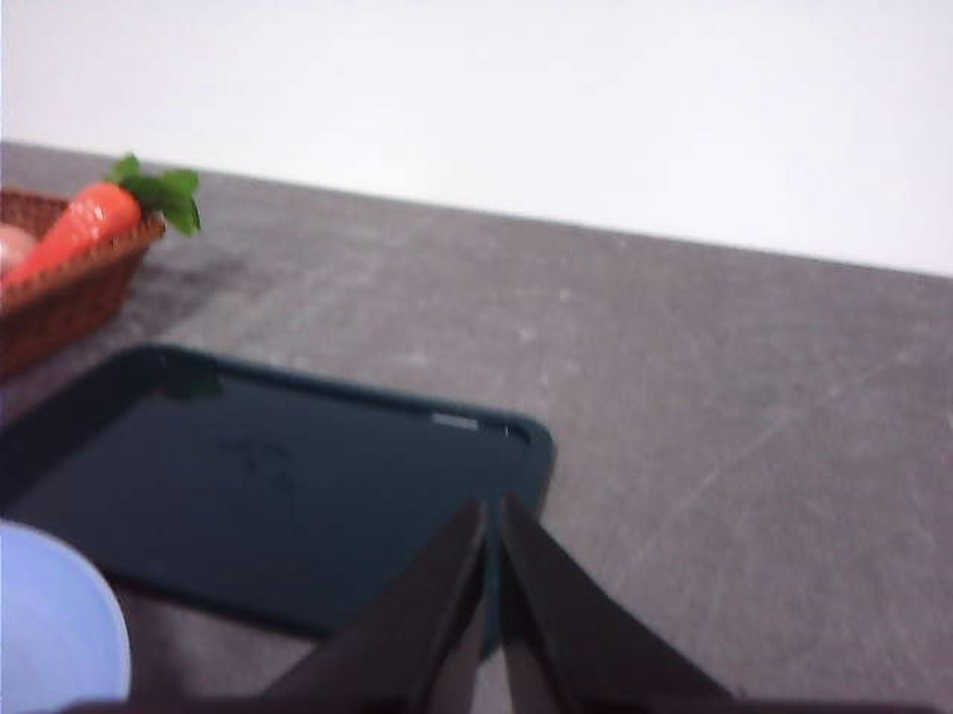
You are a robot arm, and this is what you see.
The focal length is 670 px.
Prompt: How far in front of the end effector tip, along its axis, is the brown wicker basket at <48, 311>?
1: 26.7cm
2: 16.5cm
Response: 1

Prompt: Side of the brown wicker basket at <48, 311> with respect to the end effector: left or right?
1: right
2: left
Response: 2

